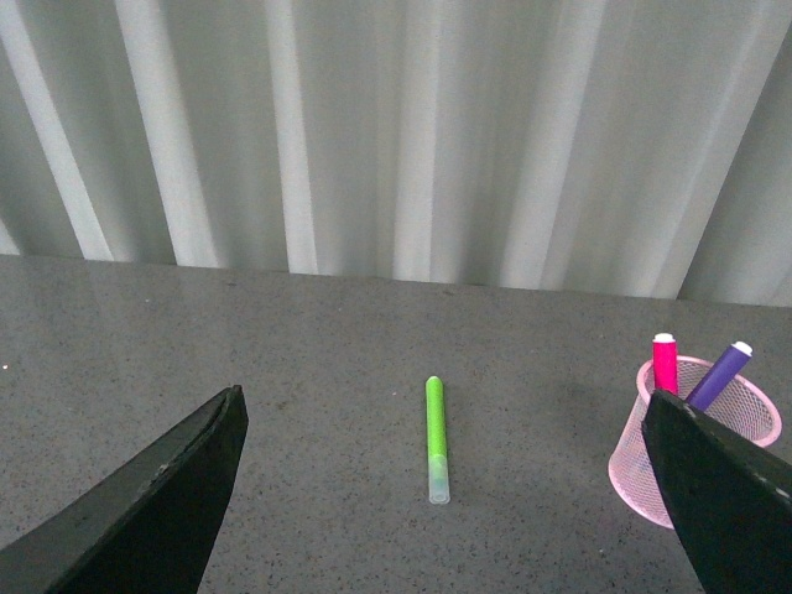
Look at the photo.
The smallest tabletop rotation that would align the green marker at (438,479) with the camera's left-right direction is 88°.
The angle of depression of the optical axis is 31°.
